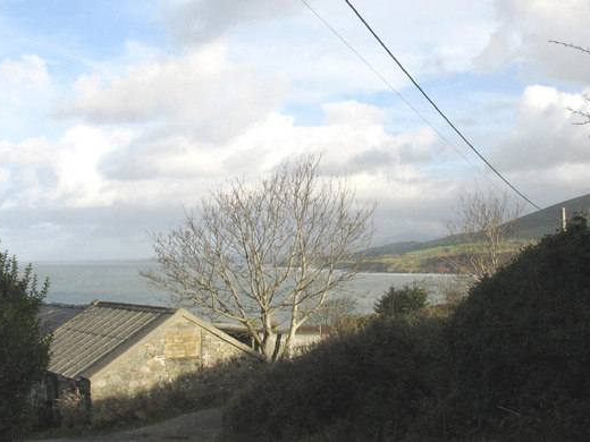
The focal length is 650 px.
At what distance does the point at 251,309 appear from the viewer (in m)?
23.6

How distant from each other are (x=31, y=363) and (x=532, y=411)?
6.69 metres

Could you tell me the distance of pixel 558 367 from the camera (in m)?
6.95

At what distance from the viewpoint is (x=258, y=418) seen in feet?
39.7

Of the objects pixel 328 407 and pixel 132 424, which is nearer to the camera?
pixel 328 407

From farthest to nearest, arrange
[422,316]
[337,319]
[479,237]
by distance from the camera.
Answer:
[479,237] → [337,319] → [422,316]

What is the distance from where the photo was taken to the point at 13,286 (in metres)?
9.87

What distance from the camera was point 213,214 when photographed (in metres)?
23.4

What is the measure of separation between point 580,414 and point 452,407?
1.85 meters

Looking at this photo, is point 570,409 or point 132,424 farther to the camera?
point 132,424

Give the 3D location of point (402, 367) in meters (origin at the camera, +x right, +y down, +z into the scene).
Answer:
(1.64, 2.24, 9.95)

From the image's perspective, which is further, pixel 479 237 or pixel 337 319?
pixel 479 237

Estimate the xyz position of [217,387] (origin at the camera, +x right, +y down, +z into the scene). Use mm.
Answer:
(-2530, 5415, 21396)

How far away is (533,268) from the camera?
24.6 ft

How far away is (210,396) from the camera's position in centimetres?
2118

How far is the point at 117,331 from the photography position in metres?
21.8

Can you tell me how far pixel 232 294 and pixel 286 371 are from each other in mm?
11641

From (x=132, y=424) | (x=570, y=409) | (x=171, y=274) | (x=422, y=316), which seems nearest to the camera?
(x=570, y=409)

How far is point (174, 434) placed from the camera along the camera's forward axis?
1625 centimetres

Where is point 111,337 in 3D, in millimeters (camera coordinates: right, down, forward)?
(-5979, 3797, 21527)

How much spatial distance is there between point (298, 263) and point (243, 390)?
10.5 metres

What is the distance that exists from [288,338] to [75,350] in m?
7.23

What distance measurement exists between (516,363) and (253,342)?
1684cm
